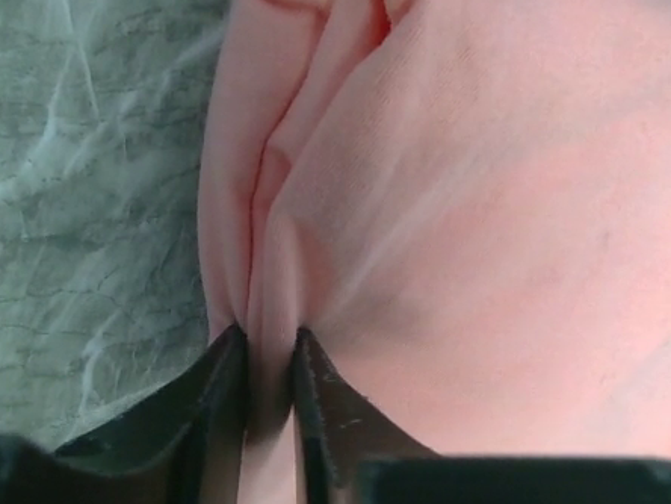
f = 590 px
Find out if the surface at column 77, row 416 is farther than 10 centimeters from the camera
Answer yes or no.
yes
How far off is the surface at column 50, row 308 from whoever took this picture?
12.7 centimeters
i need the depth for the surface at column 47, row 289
12.5 centimeters
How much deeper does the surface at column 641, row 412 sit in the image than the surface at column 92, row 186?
9.5 centimeters
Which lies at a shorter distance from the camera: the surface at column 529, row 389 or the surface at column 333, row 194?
the surface at column 333, row 194
